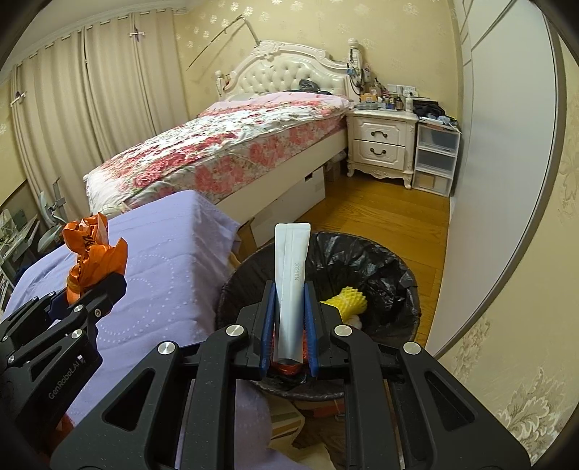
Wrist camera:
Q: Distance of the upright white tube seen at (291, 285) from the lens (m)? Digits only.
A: 0.123
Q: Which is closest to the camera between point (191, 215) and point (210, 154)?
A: point (191, 215)
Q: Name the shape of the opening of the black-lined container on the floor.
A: round
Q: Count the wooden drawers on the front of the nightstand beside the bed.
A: two drawers
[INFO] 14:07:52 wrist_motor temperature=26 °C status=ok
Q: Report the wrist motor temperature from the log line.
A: 26 °C
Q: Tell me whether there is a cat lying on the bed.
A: No, there is no cat on the bed.
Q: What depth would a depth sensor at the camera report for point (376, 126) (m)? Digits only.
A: 1.401
